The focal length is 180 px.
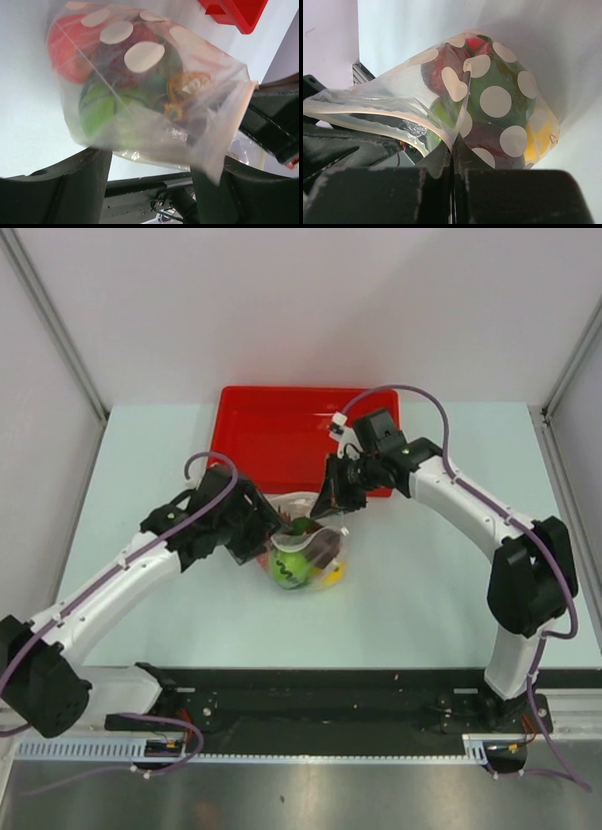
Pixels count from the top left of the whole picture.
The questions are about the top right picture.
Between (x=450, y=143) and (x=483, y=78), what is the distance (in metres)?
0.092

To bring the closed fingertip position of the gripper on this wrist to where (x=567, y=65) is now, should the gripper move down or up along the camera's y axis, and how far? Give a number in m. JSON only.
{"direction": "up", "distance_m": 0.075}

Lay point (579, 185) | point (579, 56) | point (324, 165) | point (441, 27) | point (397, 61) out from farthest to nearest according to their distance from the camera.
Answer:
point (397, 61), point (441, 27), point (579, 185), point (579, 56), point (324, 165)

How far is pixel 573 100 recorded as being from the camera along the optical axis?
0.779 feet

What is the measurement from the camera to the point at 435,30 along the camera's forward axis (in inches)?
14.03

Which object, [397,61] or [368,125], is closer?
[368,125]

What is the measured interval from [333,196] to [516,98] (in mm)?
181

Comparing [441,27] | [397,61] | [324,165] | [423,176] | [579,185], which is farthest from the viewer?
[397,61]

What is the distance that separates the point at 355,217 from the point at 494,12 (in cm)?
30.2

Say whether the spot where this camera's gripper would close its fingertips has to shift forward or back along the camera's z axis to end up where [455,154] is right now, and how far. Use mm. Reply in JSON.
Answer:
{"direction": "back", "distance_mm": 55}

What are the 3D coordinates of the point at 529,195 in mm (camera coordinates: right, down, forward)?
(13, 14, 31)

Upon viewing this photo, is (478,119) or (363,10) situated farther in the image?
(363,10)

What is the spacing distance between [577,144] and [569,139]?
1.1 cm

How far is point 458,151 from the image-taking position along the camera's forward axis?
98 mm

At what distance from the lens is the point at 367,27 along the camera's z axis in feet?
1.726

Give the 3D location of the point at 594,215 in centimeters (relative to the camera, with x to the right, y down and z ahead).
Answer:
(20.3, 15.1, 26.3)

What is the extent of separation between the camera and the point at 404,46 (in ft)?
1.430

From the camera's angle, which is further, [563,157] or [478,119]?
[563,157]

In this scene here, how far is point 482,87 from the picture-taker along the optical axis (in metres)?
0.177

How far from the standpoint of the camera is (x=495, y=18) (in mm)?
273

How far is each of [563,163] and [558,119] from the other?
2.75 inches

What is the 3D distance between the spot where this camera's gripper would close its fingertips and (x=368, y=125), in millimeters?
77

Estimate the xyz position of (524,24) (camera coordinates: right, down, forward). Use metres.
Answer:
(0.095, -0.119, 0.250)

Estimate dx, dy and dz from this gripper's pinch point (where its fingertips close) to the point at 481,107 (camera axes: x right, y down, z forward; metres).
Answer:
(0.027, -0.020, 0.022)

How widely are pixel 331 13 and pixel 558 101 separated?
632mm

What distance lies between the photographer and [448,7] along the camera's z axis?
1.054ft

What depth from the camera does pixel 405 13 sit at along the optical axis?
1.313ft
